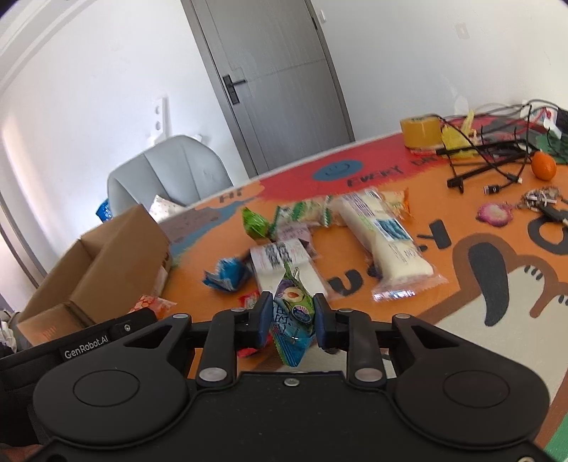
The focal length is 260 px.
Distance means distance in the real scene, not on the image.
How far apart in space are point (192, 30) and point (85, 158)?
1.334m

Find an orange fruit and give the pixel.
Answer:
(543, 165)

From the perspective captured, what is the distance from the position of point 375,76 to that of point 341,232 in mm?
1303

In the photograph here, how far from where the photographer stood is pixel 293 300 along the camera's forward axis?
0.433 feet

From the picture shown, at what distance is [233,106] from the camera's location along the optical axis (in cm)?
173.2

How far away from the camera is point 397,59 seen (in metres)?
0.937

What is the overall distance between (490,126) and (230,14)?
6.086ft

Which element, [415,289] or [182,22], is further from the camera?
[182,22]

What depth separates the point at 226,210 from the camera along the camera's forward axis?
0.477 meters

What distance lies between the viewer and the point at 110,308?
0.216 meters

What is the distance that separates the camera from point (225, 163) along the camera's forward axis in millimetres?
1929

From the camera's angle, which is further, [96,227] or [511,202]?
[96,227]

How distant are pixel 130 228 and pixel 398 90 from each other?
1259 millimetres

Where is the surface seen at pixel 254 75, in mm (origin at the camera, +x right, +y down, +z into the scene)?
(-264, -1138, 1650)

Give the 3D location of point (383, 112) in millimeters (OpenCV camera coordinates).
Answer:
(521, -688, 1327)

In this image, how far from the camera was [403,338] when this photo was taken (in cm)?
7.4

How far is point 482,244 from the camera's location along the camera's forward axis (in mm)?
209

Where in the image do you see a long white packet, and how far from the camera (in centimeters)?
[383,235], 21.1 centimeters

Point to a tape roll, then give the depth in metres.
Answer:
(421, 132), 0.424 metres

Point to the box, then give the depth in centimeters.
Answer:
(96, 270), 21.7 centimeters

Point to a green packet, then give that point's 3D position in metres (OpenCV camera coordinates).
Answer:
(255, 222), at (-0.045, -0.015, 0.327)

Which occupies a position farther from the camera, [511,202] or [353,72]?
[353,72]
